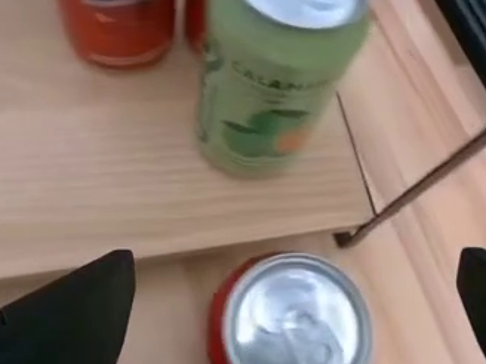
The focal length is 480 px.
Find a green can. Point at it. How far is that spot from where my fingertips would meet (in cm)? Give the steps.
Where the fingertips would meet: pixel (304, 265), depth: about 10.9 cm
Green can: pixel (288, 17), depth: about 16.9 cm
Forward = object depth - fingertip depth = 16.9 - 10.9 = 6.0 cm
Right of the fingertips: about 0.0 cm
Down from the fingertips: about -7.7 cm
Straight-line distance = sqrt(forward^2 + right^2 + down^2) = sqrt(6.0^2 + 0.0^2 + (-7.7)^2) = 9.8 cm
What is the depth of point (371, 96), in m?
0.370
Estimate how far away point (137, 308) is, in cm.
27.6
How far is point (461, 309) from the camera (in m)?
0.311
